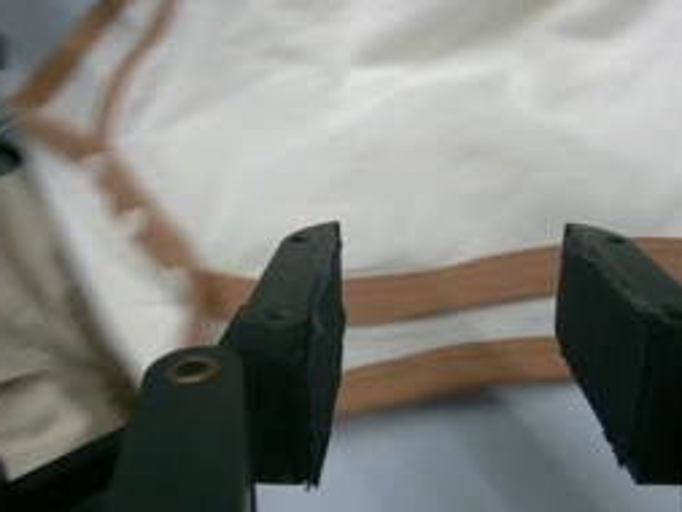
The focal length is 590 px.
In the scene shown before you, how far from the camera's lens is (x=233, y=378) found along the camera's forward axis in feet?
0.223

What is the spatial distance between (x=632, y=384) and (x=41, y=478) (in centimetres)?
6.9

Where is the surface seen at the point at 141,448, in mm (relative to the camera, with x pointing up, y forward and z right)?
(-18, 59, -19)

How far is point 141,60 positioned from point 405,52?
0.337 feet

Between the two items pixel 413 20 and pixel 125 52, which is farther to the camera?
pixel 125 52

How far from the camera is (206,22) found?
22.7 centimetres

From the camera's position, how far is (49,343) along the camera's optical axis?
309 mm

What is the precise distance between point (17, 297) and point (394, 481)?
0.242 meters

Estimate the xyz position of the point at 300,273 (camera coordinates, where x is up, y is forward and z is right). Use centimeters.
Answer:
(-0.2, 8.6, -0.5)

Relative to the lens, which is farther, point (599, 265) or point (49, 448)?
point (49, 448)

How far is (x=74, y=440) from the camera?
0.865 feet

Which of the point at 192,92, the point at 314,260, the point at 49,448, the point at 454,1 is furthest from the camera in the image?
the point at 49,448

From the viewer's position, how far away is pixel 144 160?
21.0cm

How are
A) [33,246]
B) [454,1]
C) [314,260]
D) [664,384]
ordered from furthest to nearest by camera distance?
1. [33,246]
2. [454,1]
3. [314,260]
4. [664,384]

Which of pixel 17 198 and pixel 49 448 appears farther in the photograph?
pixel 17 198

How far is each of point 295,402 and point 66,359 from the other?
0.260m

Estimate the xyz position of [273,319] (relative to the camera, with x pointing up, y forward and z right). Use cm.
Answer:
(-0.8, 7.5, -0.8)

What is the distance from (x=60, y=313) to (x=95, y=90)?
128 millimetres

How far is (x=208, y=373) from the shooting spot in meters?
0.070

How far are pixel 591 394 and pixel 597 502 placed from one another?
64mm

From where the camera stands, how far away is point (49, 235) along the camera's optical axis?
1.003ft

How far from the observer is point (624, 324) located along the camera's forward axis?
7.4 cm

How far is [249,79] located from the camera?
0.705ft
